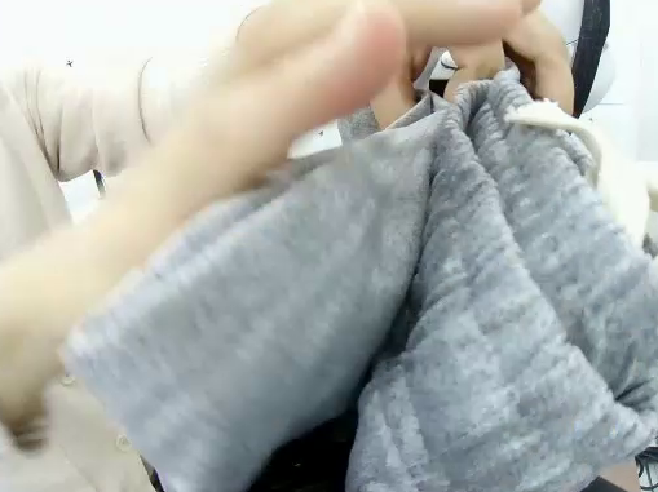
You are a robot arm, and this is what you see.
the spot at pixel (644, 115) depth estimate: 1.37m
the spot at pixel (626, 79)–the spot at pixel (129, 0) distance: 2.02m
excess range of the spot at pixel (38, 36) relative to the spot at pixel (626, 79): 0.54m
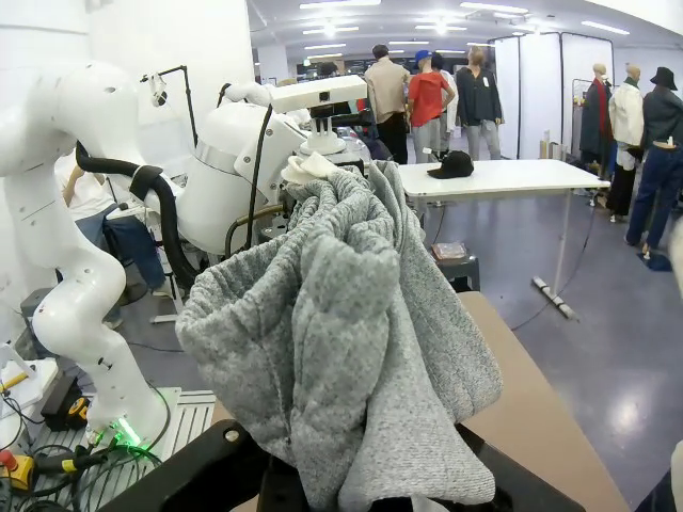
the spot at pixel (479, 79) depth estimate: 3.82m
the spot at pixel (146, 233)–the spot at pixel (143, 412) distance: 1.94m
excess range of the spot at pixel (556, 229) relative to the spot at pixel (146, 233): 0.89m
